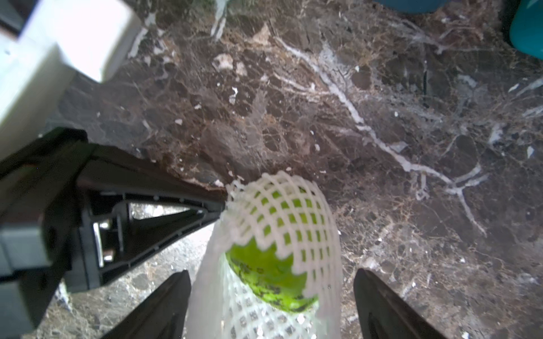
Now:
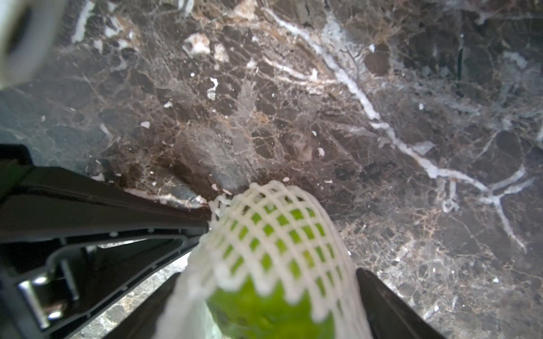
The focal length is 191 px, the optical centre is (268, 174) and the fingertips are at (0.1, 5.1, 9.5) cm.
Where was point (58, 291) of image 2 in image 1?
[110, 241]
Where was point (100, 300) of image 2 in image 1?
[138, 254]
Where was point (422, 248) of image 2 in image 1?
[400, 230]
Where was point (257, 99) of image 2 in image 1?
[268, 104]
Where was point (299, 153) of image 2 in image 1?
[299, 148]
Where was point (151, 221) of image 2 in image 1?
[183, 192]
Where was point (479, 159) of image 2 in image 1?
[444, 157]
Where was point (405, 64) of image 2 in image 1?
[383, 81]
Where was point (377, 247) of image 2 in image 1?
[362, 228]
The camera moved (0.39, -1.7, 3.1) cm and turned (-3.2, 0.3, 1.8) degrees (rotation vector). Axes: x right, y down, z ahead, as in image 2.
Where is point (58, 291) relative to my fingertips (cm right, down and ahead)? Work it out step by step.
Same point in image 1: (110, 241)
Lens distortion: small
With the camera's turn undone = (110, 241) rotated by (3.2, -0.3, -1.8) degrees = (113, 234)
Shift in y = 234 − 291 = -57 px
Pixels from centre = 234 − 174 = 60 px
Depth = (focal length × move down − pixels from centre × move ahead) / shift = (191 × (-1.7) − 60 × 3.1) / (-57) = (-324.7 − 186) / (-57) = -510.7 / (-57) = 9.0 cm
Right of the camera ≈ -10.0 cm
Down from the camera ≈ 5.1 cm
From the fingertips = (right, down, depth) − fingertips = (-10.0, 5.1, 9.0) − (0.1, 5.1, 9.5) = (-10.1, 0.0, -0.5) cm
If I closed now, would that point be between the fingertips? no
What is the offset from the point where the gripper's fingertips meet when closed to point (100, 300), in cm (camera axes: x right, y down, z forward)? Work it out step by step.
Same point in image 1: (138, 254)
Lens distortion: small
With the camera's turn undone = (138, 254) rotated by (3.2, -0.3, -1.8) degrees = (142, 246)
Shift in y = 246 − 300 = -54 px
Pixels from centre = 246 − 174 = 72 px
Depth = (focal length × move down − pixels from centre × move ahead) / shift = (191 × (-1.7) − 72 × 3.1) / (-54) = (-324.7 − 223.2) / (-54) = -547.9 / (-54) = 10.1 cm
Right of the camera ≈ -9.0 cm
Down from the camera ≈ 6.3 cm
From the fingertips = (right, down, depth) − fingertips = (-9.0, 6.3, 10.1) − (0.1, 5.1, 9.5) = (-9.1, 1.2, 0.6) cm
If I closed now, would that point be between the fingertips? no
